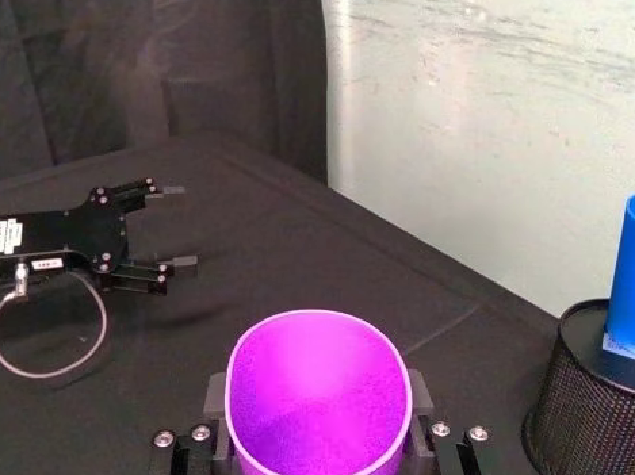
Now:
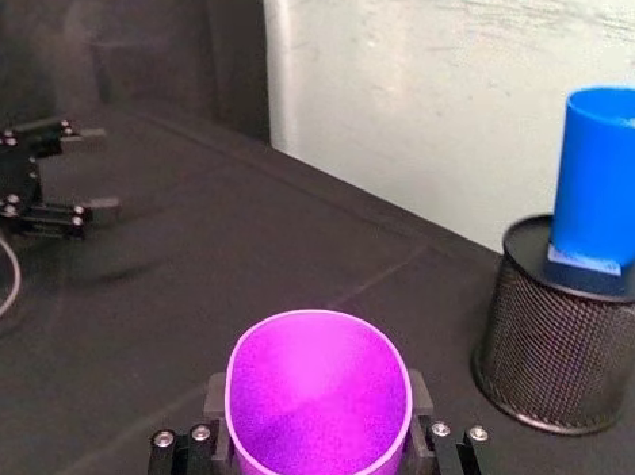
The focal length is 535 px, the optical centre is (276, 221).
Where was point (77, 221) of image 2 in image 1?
[161, 278]
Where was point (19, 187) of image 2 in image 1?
[111, 245]
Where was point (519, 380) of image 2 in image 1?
[568, 458]
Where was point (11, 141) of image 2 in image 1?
[103, 199]
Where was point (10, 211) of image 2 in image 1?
[103, 269]
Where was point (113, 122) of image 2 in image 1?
[180, 155]
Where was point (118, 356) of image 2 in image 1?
[192, 401]
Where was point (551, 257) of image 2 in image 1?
[605, 347]
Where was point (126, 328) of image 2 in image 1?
[198, 372]
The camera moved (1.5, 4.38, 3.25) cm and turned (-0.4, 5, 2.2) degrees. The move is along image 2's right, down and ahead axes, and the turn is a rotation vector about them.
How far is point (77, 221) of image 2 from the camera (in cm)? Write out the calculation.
In image 1: (161, 278)
Lens distortion: small
Corrected for the turn = (161, 278) rotated by (0.4, -5, -2.2) degrees = (113, 281)
Disparity in y = 281 - 221 = 60 px
Pixels from centre = 281 - 221 = 60 px
Depth = (focal length * move down - pixels from centre * move ahead) / disparity = (535 * 4.38 - 60 * 3.25) / 60 = (2343.3 - 195) / 60 = 2148.3 / 60 = 35.8 cm
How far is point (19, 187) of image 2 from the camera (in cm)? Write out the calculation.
In image 1: (111, 245)
Lens distortion: small
Corrected for the turn = (111, 245) rotated by (0.4, -5, -2.2) degrees = (59, 249)
Disparity in y = 249 - 187 = 62 px
Pixels from centre = 249 - 221 = 28 px
Depth = (focal length * move down - pixels from centre * move ahead) / disparity = (535 * 4.38 - 28 * 3.25) / 62 = (2343.3 - 91) / 62 = 2252.3 / 62 = 36.3 cm
